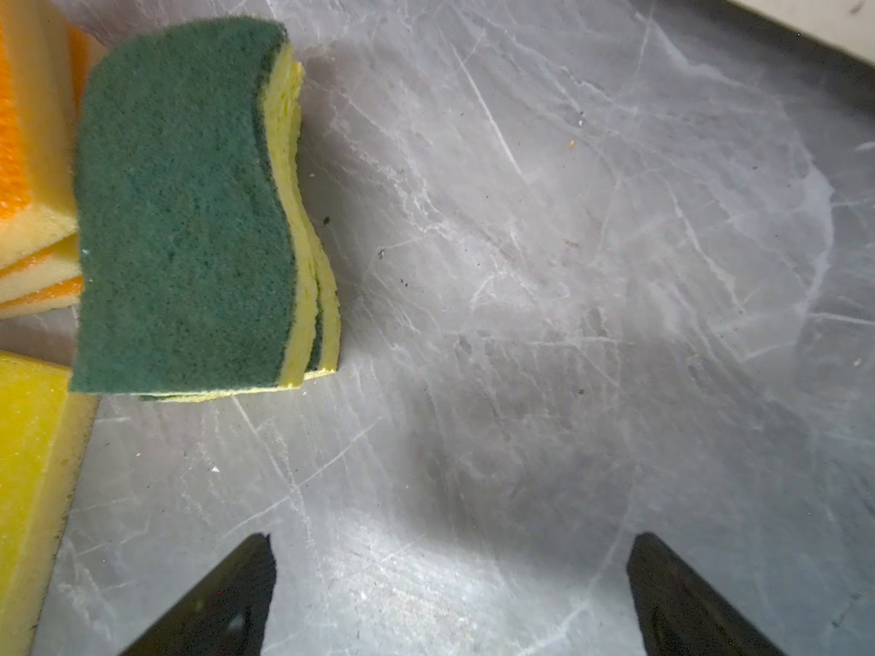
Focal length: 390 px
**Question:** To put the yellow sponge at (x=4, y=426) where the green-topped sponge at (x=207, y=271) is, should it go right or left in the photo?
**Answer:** right

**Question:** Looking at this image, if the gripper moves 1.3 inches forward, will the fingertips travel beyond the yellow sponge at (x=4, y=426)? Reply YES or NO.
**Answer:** NO

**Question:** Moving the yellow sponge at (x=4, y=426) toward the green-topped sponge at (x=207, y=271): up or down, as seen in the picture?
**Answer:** up

